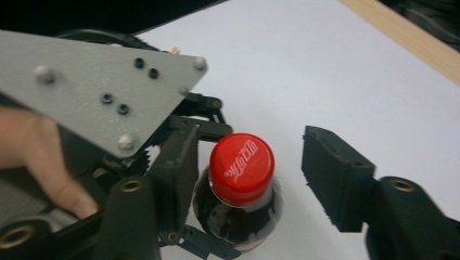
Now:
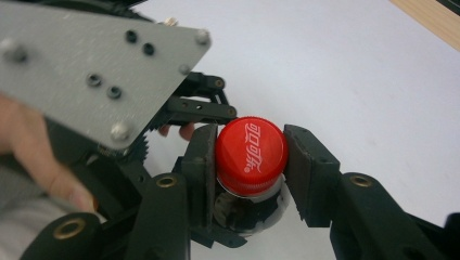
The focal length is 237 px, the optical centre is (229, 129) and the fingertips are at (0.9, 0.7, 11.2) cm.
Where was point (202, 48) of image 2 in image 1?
[199, 72]
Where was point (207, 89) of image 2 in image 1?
[206, 109]
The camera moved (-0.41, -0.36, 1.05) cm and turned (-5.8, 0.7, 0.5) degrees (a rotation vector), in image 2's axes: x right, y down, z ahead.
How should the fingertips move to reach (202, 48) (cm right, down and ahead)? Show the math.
In image 1: (199, 72)
Lens distortion: small
Without the rotation = (199, 72) rotated by (5.8, -0.7, -0.5) degrees = (194, 46)
Shift in x = 194 − 202 = -8 px, too small to triangulate
Estimated depth ≈ 9.5 cm
Right of the camera = (x − centre x) × depth / focal length = (202 − 229) × 9.5 / 237 = -1.1 cm
Down from the camera = (y − centre y) × depth / focal length = (48 − 129) × 9.5 / 237 = -3.2 cm
Offset = (right, down, depth) − fingertips = (-1.1, -3.2, 9.5) − (0.9, 0.7, 11.2) = (-2.0, -3.9, -1.7) cm
If I closed now, would that point be between the fingertips? no
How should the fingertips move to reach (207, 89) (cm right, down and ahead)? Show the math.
In image 1: (206, 109)
Lens distortion: small
Without the rotation = (206, 109) rotated by (5.8, -0.7, -0.5) degrees = (202, 85)
Shift in x = 202 − 207 = -5 px, too small to triangulate
Estimated depth ≈ 16.3 cm
Right of the camera = (x − centre x) × depth / focal length = (207 − 229) × 16.3 / 237 = -1.5 cm
Down from the camera = (y − centre y) × depth / focal length = (89 − 129) × 16.3 / 237 = -2.8 cm
Offset = (right, down, depth) − fingertips = (-1.5, -2.8, 16.3) − (0.9, 0.7, 11.2) = (-2.4, -3.5, 5.1) cm
If I closed now, would that point be between the fingertips? no
